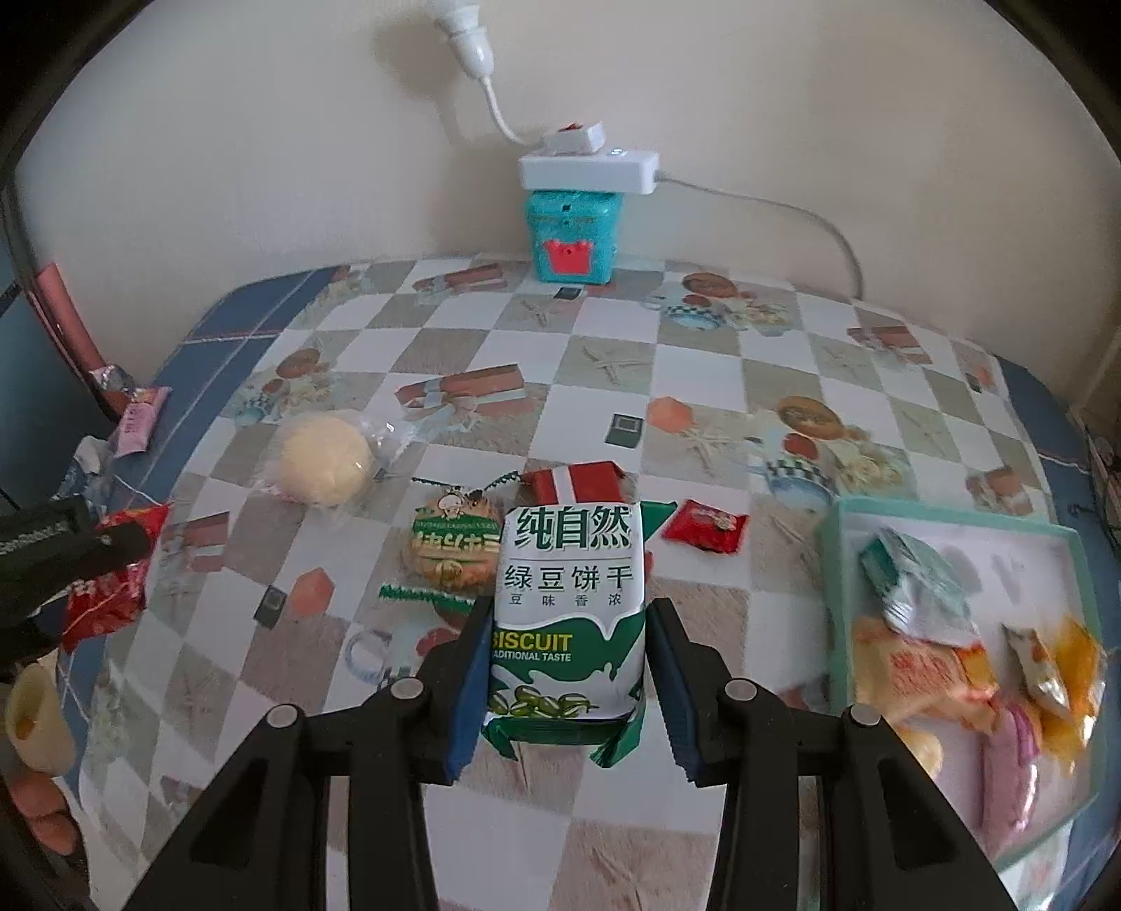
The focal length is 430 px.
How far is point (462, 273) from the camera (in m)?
0.395
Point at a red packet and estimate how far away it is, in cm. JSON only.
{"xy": [702, 526], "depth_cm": 21.1}
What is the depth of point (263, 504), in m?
0.248
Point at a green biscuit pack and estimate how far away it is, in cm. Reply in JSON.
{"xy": [569, 593], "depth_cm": 11.0}
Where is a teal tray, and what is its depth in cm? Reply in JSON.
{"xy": [842, 599], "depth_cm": 17.0}
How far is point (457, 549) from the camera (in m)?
0.203
